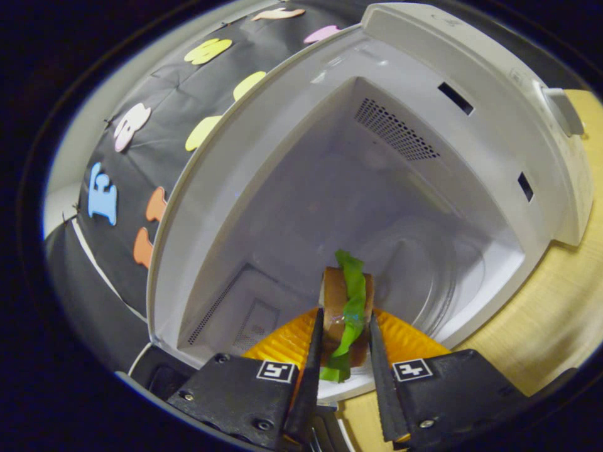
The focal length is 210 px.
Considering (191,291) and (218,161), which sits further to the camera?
(191,291)

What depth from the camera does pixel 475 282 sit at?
11.0cm

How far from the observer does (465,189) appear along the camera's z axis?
88mm

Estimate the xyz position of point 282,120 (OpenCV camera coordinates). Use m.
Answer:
(-0.009, -0.045, 0.067)

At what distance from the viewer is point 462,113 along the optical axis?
5.6 centimetres

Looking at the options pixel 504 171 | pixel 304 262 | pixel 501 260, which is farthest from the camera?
pixel 304 262

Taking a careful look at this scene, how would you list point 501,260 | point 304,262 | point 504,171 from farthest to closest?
point 304,262 → point 501,260 → point 504,171

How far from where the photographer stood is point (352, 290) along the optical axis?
4.60 inches

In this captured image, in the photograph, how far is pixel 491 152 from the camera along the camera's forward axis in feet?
0.194

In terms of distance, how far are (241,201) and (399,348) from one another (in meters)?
0.111

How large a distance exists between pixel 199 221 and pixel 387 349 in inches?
4.47

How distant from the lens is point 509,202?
0.218 ft

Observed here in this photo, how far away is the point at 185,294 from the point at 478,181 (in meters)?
0.176

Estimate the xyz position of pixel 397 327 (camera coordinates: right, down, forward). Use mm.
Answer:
(55, 70, 97)

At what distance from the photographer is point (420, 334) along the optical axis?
0.084 meters

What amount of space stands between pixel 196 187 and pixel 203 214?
0.014m

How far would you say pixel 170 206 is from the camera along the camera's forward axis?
0.268 ft

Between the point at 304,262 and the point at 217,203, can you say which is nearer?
the point at 217,203

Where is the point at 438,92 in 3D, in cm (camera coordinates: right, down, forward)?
(5.6, -6.9, 5.4)

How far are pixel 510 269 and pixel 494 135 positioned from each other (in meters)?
0.109

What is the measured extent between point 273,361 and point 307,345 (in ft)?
0.075

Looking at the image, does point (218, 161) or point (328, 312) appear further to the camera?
point (328, 312)

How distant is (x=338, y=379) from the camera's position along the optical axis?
88mm
